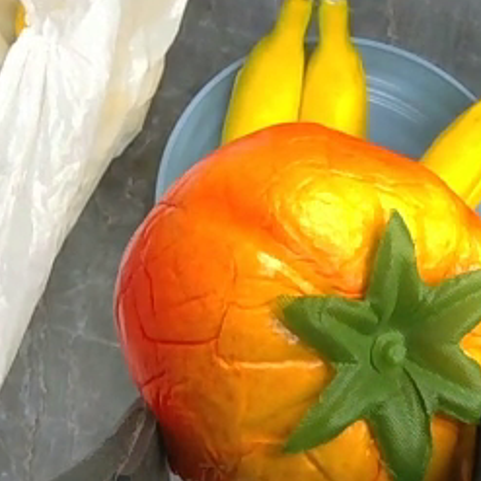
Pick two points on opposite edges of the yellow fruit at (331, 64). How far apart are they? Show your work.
Real size: about 2.5 cm
Edges: (308, 64), (361, 64)
Size in the image = 361 - 308 = 53 px
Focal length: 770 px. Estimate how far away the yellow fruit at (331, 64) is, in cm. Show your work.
Distance from the camera = focal length * real size / size in the image = 770 * 2.5 / 53 = 36.3 cm
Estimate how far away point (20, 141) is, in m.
0.217
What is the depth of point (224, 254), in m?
0.118
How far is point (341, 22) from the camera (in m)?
0.354
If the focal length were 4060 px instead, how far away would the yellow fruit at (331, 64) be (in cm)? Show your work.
Distance from the camera = focal length * real size / size in the image = 4060 * 2.5 / 53 = 191.5 cm
